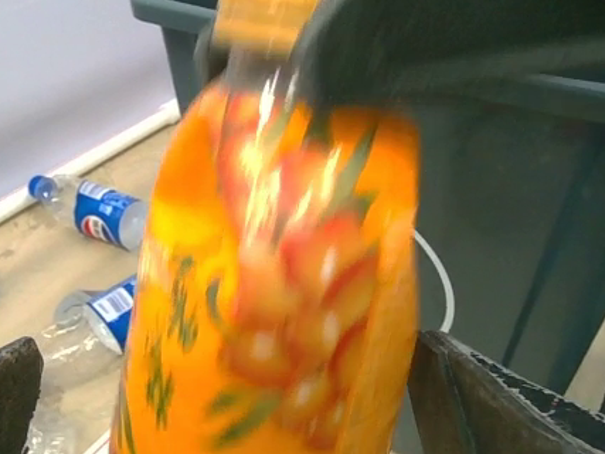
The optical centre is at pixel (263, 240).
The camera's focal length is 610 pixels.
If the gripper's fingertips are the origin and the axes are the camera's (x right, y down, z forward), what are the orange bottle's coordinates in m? (0.008, -0.008, -0.046)
